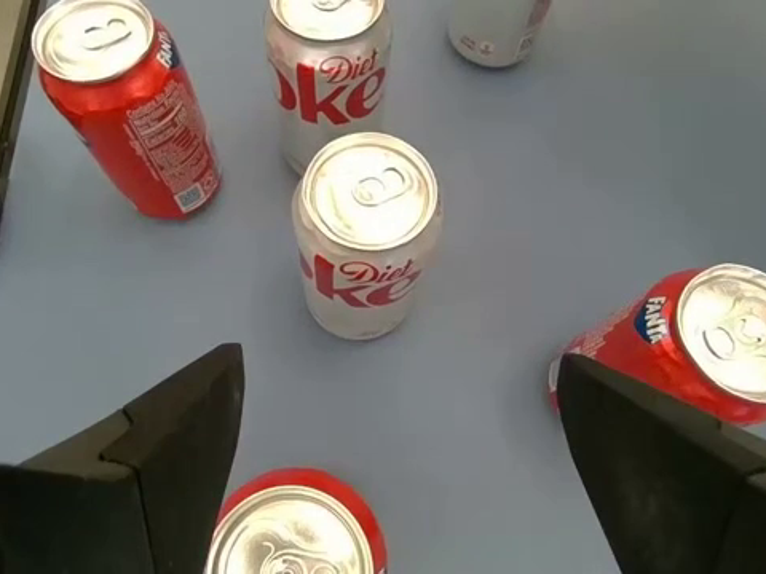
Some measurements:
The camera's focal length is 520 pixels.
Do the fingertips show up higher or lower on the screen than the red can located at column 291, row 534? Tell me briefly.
In the frame, the fingertips appear higher than the red can located at column 291, row 534.
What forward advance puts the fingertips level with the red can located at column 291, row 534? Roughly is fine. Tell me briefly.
3 centimeters in the pointing direction.
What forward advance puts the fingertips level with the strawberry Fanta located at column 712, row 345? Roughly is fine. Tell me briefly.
8 centimeters in the pointing direction.
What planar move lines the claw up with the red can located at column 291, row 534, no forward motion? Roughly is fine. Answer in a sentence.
3 centimeters to the left and 8 centimeters down should do it.
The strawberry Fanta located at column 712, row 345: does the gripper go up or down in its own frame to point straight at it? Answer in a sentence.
In the tool frame, pointing straight at the strawberry Fanta located at column 712, row 345 requires the gripper to move down.
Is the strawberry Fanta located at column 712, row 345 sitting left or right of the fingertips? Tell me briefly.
Right, no doubt.
